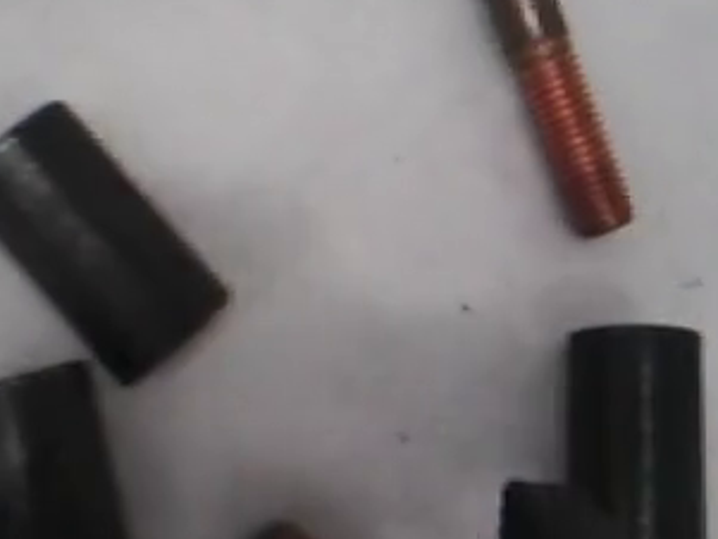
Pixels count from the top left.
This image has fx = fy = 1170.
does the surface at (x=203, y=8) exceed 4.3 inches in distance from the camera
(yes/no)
yes

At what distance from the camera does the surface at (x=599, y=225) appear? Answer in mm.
164 millimeters

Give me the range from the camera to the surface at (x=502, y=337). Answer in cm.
16.5 centimeters

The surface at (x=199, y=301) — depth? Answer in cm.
13.5 centimeters

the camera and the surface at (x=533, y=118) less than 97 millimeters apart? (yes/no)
no

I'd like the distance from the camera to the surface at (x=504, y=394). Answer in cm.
16.4 centimeters

